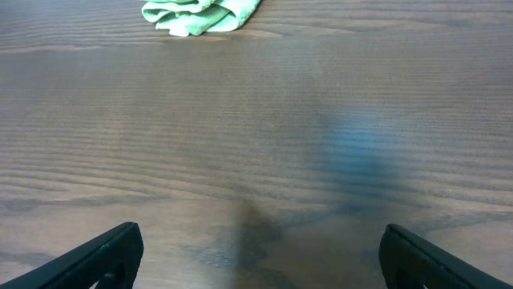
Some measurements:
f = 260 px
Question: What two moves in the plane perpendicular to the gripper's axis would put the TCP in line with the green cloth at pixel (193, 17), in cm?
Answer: 7.1 left / 7.3 up

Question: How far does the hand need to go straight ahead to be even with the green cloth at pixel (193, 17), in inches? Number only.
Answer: 9.7

